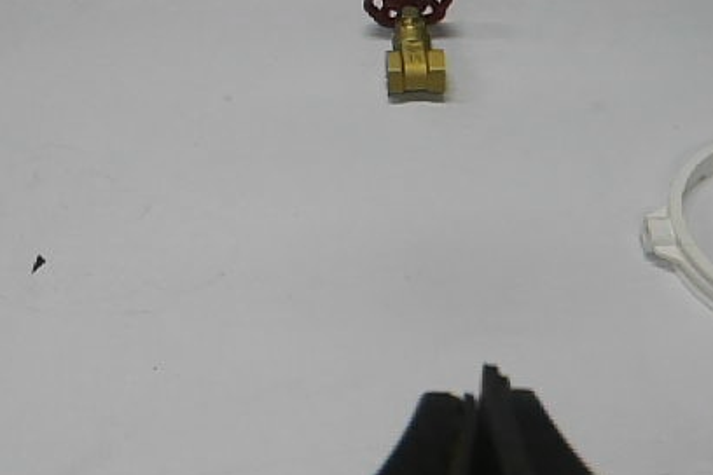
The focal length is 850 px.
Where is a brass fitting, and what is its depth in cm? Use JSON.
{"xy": [416, 67], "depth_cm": 48.1}
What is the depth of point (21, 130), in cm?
46.2
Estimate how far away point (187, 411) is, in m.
0.367
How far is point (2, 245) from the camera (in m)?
0.414
